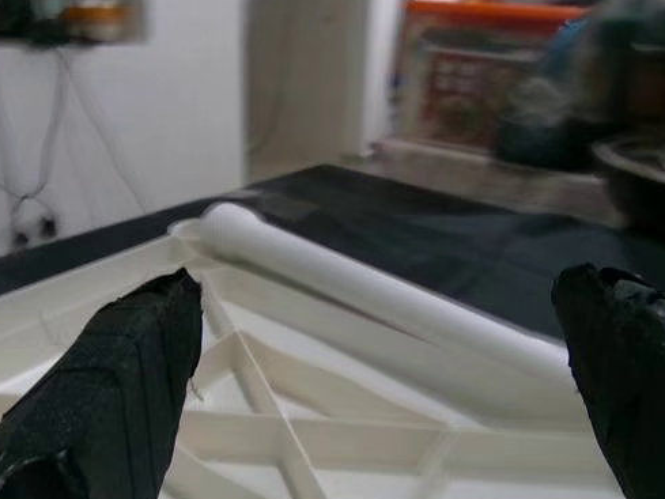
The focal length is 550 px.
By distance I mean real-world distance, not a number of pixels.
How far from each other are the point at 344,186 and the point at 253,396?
0.505 meters

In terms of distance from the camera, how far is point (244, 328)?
40.6cm

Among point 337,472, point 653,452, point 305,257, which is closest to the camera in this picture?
point 653,452

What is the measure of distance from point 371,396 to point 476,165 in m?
0.743

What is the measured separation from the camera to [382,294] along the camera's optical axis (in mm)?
384

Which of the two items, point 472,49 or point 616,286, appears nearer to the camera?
point 616,286

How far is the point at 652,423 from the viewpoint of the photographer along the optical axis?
7.5cm

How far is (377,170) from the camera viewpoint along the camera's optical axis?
3.550 feet

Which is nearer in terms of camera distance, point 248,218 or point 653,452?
point 653,452

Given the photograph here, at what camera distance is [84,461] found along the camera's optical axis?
2.41 inches

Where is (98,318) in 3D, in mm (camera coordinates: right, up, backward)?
(-35, -10, -82)

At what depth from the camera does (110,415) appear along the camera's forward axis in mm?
67

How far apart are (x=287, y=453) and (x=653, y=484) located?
22.9cm

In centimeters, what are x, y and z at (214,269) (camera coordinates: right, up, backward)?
(-9.7, -1.7, -45.6)

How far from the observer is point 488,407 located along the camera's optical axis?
324mm

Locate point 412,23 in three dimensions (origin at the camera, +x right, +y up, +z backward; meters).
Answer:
(0.151, 0.423, -1.022)

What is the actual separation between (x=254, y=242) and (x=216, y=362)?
12.0 cm

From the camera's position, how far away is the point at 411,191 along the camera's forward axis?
80.4 centimetres

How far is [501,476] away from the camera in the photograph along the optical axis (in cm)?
29.2

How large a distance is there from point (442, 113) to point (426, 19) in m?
0.174

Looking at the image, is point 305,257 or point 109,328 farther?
point 305,257

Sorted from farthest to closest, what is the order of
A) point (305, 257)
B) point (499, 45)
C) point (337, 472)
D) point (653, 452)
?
1. point (499, 45)
2. point (305, 257)
3. point (337, 472)
4. point (653, 452)

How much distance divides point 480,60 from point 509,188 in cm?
23.1
